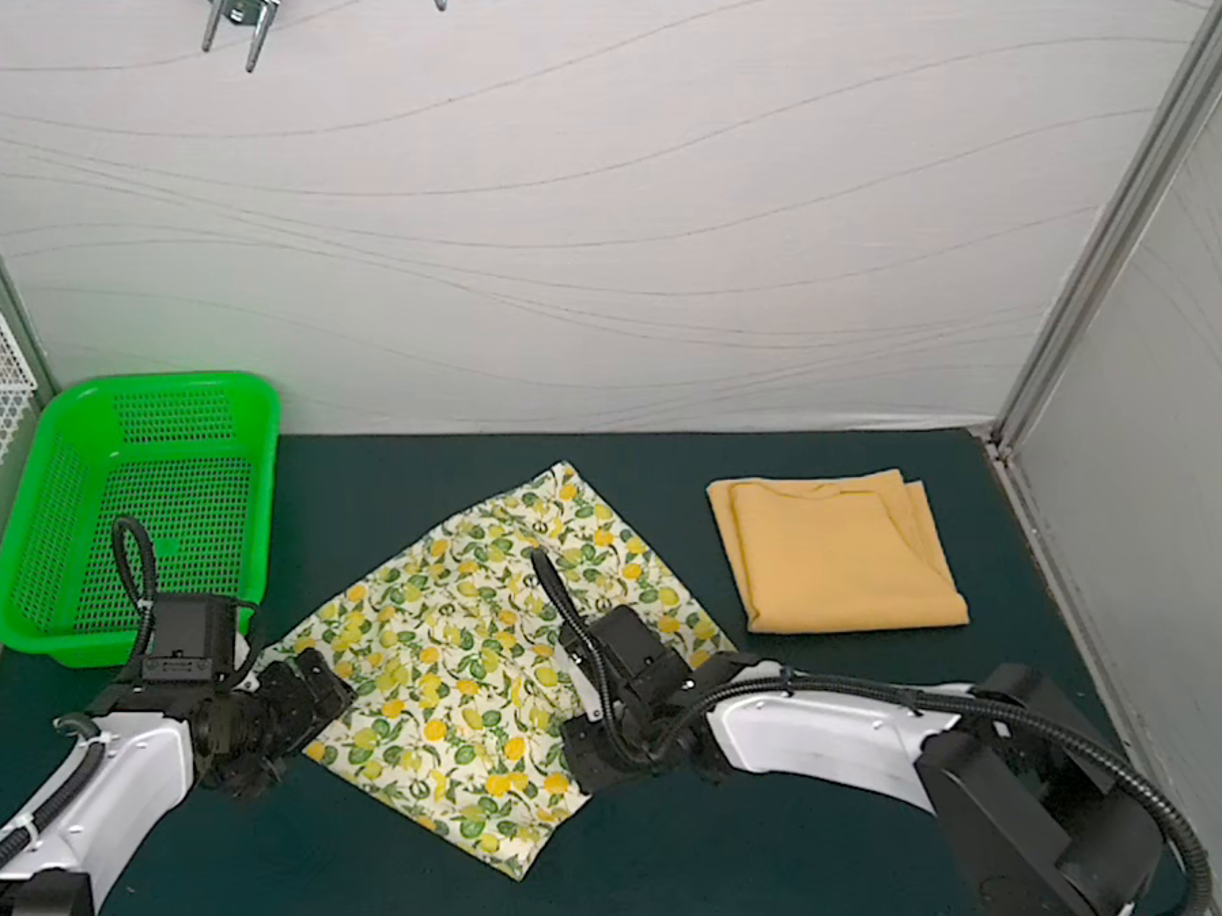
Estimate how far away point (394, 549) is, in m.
1.129
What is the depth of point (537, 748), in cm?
95.9
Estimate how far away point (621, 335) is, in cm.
117.2
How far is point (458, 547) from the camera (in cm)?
111.3
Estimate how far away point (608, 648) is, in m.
0.756
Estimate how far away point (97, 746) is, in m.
0.568
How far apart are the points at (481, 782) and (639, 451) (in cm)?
50.3
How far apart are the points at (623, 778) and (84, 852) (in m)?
0.497
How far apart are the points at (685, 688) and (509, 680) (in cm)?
30.6
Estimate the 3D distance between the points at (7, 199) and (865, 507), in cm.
98.9
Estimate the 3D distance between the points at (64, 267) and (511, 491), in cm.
55.5
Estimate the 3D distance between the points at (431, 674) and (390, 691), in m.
0.043
